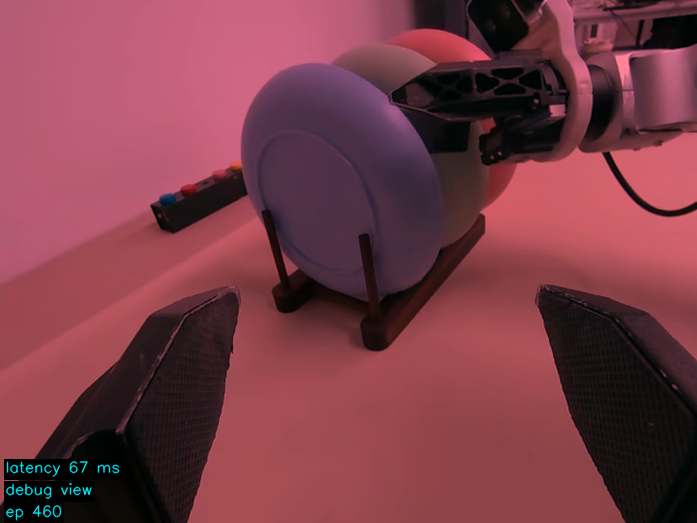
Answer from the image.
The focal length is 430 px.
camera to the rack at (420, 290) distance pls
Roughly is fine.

36 cm.

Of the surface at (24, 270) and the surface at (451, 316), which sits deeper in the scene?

The surface at (24, 270).

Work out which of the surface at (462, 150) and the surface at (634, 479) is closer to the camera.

The surface at (634, 479).

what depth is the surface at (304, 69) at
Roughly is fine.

29 cm.

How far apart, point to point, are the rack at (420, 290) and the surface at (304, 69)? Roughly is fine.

19 cm.

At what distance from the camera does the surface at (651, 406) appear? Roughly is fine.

6 cm.

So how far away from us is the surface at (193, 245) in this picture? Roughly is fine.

55 cm.

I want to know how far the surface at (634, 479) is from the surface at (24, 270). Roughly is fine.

68 cm.

